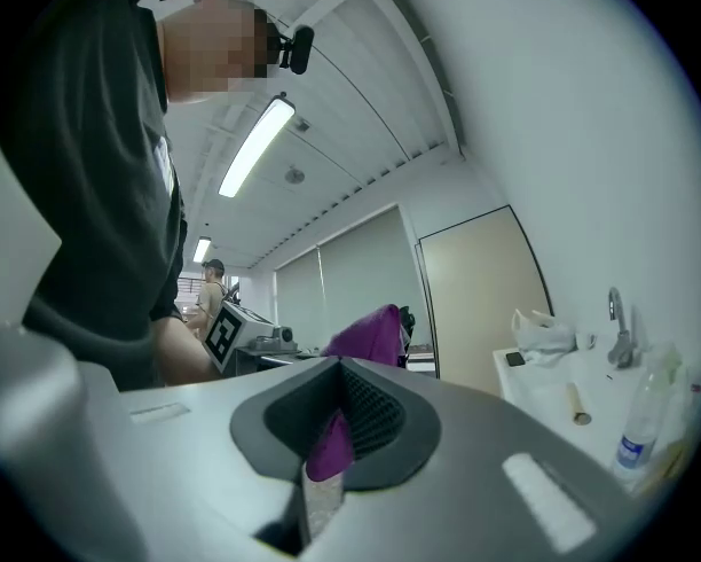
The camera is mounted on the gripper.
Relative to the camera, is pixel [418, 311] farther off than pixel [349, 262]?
Nope
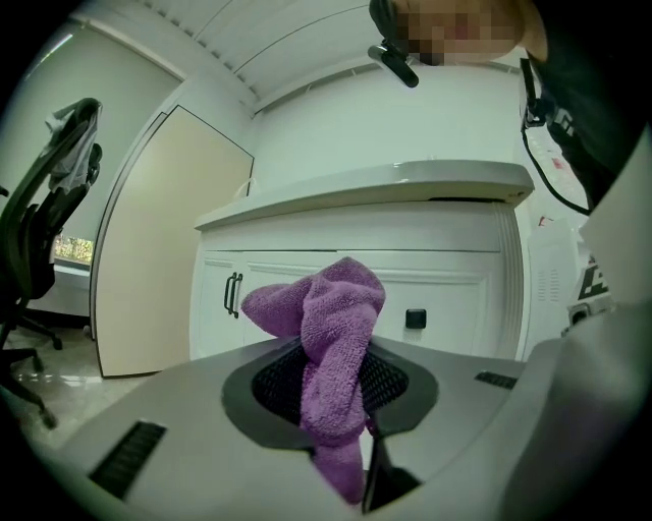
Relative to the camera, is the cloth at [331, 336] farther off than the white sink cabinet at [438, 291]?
Nope
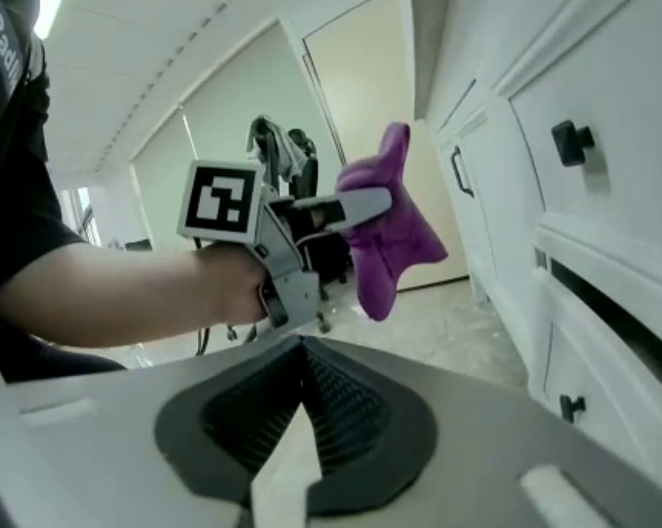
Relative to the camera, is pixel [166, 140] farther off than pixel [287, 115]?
Yep
